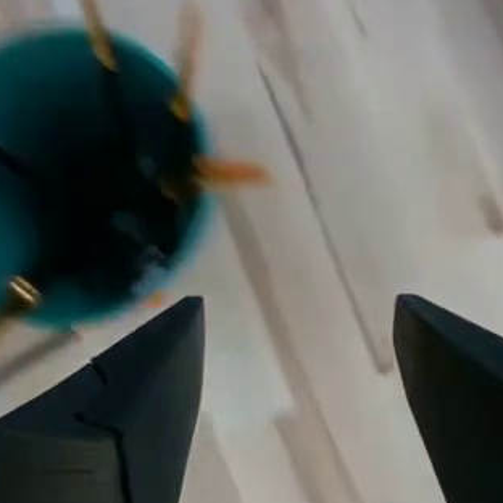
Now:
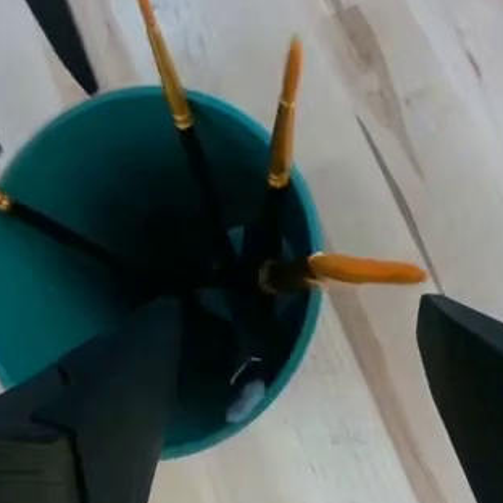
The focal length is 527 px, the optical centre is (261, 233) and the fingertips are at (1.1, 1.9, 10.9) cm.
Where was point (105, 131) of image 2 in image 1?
[34, 65]
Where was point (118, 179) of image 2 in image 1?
[45, 105]
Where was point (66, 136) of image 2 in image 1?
[0, 67]
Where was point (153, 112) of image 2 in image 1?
[77, 52]
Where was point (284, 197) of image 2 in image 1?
[189, 124]
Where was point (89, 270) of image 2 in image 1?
[16, 190]
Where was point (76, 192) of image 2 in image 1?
[8, 118]
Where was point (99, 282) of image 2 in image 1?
[25, 197]
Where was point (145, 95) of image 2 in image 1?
[70, 35]
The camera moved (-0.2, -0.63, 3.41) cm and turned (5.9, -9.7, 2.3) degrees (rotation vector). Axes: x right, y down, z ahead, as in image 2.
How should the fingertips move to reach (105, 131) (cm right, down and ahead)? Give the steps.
Match in image 1: (34, 65)
Lens distortion: small, but the shift is too small to rely on once the turn is undone
Estimated depth ≈ 13.7 cm
Right of the camera = (x − centre x) × depth ÷ focal length = (105 − 261) × 13.7 ÷ 527 = -4.1 cm
Down from the camera = (y − centre y) × depth ÷ focal length = (131 − 233) × 13.7 ÷ 527 = -2.7 cm
From the fingertips = (right, down, depth) − fingertips = (-4.1, -2.7, 13.7) − (1.1, 1.9, 10.9) = (-5.2, -4.6, 2.8) cm
If I closed now, would that point be between the fingertips? no
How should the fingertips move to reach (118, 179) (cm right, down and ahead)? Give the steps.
Match in image 1: (45, 105)
Lens distortion: small, but the shift is too small to rely on once the turn is undone
Estimated depth ≈ 16.1 cm
Right of the camera = (x − centre x) × depth ÷ focal length = (118 − 261) × 16.1 ÷ 527 = -4.4 cm
Down from the camera = (y − centre y) × depth ÷ focal length = (179 − 233) × 16.1 ÷ 527 = -1.6 cm
From the fingertips = (right, down, depth) − fingertips = (-4.4, -1.6, 16.1) − (1.1, 1.9, 10.9) = (-5.5, -3.5, 5.2) cm
If I closed now, would that point be between the fingertips? no
